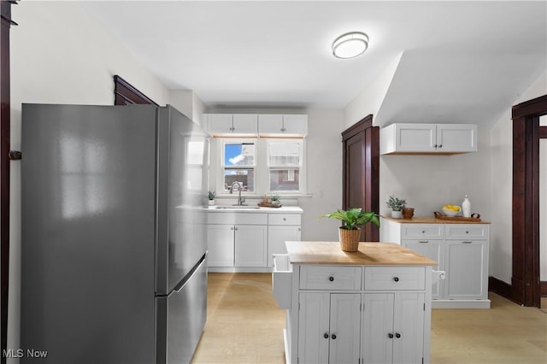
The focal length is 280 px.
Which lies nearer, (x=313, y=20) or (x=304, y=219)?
(x=313, y=20)

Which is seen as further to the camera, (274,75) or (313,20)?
(274,75)

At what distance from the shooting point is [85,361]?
4.65 ft

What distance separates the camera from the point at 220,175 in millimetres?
4527

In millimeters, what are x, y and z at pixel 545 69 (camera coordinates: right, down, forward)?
(2715, -1121, 2791)

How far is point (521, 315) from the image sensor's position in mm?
2783

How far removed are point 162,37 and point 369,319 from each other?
8.42 feet

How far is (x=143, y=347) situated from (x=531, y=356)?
2759 millimetres

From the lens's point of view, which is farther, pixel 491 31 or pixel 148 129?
pixel 491 31

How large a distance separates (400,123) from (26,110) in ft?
10.7

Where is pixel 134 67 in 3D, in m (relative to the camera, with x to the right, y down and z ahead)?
(-1.30, -1.07, 2.62)

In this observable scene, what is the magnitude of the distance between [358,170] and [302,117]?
1123 mm

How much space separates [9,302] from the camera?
136cm

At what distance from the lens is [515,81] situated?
289 cm

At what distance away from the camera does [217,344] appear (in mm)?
2213

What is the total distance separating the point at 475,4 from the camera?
1.80m

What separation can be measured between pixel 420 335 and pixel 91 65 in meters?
2.92

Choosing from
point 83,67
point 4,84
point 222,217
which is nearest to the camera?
point 4,84

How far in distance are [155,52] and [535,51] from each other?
3392mm

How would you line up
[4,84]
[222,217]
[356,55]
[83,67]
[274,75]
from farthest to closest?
[222,217], [274,75], [356,55], [83,67], [4,84]

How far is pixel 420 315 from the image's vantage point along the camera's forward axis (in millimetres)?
1802

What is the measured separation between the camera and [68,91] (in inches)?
70.2

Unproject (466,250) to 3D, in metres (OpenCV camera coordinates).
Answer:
(2.05, 0.73, 2.97)
